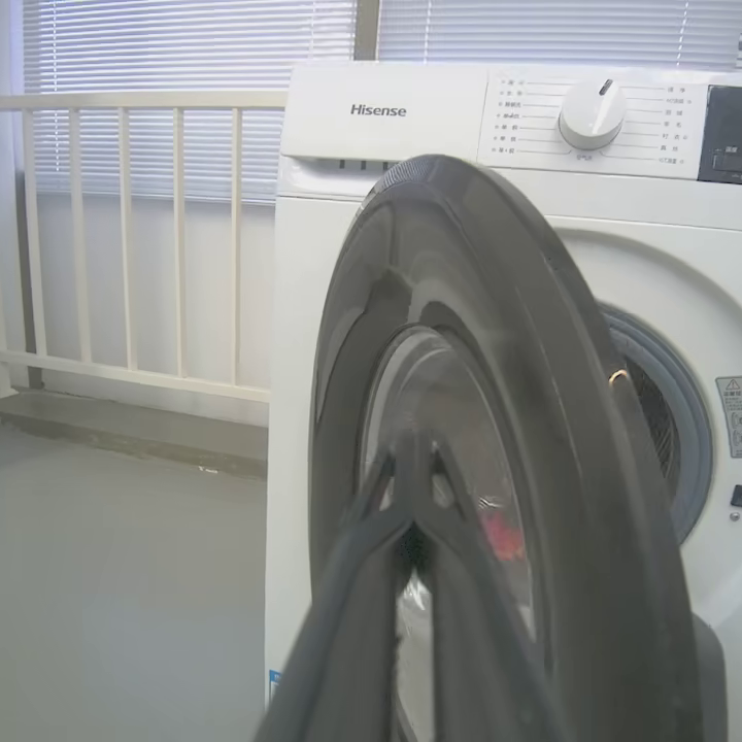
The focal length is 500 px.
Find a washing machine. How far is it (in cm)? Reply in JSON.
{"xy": [735, 189], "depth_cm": 41.4}
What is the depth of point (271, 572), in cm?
58.3
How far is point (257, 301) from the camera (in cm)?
142.4
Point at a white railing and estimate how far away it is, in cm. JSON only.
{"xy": [244, 101], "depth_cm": 122.3}
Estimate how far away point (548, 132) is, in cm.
43.4
